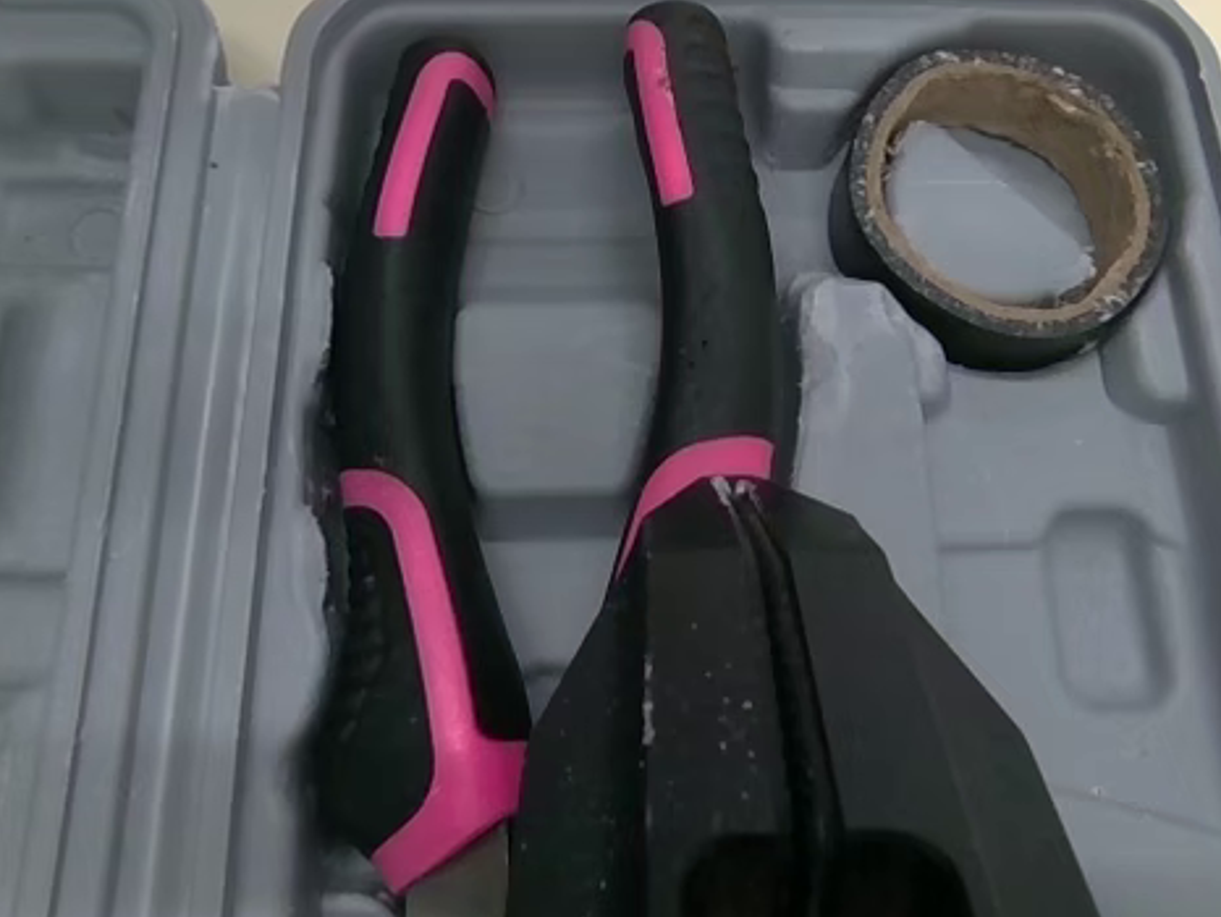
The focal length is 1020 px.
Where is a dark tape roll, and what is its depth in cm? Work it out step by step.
Pixel: (1017, 98)
Edge pixels: (872, 97), (1126, 308)
Size in pixels = sqrt((1126 - 872)^2 + (308 - 97)^2) = 330 px
True size ≈ 4.2 cm
Distance = focal length * true size / size in pixels = 1020 * 4.2 / 330 = 13.0 cm
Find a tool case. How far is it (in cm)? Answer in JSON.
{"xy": [74, 475], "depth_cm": 11.7}
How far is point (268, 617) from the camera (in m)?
0.109
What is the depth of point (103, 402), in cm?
11.0
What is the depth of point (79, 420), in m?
0.119
